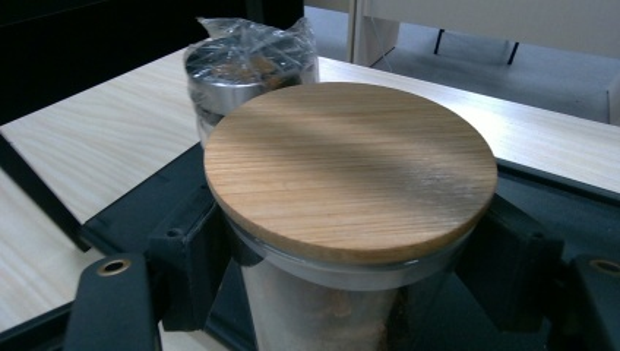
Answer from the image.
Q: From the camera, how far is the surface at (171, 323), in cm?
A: 6.3
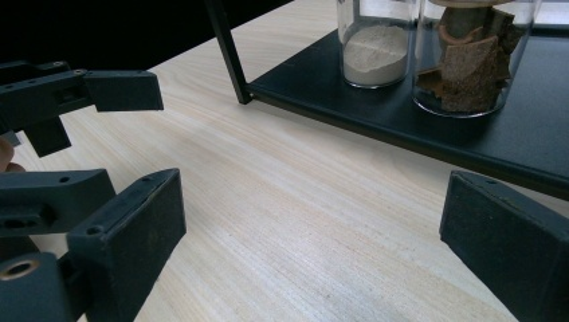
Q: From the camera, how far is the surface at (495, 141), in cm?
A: 17.8
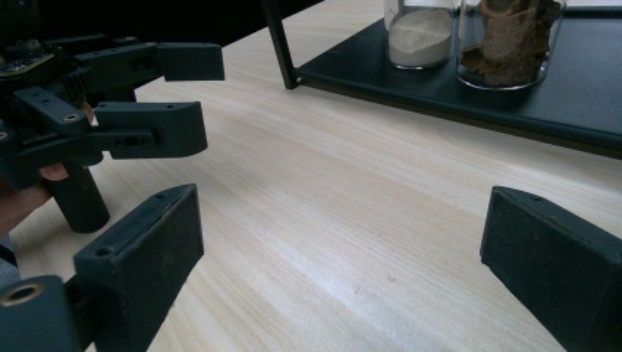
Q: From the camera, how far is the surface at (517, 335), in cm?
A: 12.1
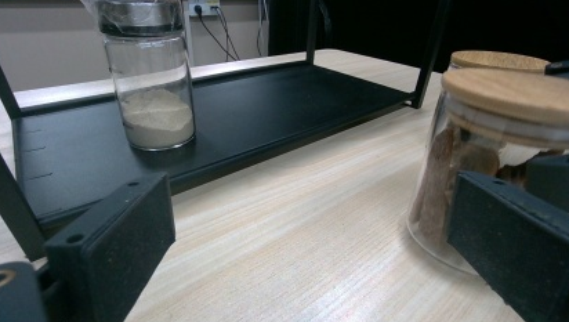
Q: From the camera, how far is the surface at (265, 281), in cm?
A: 15.3
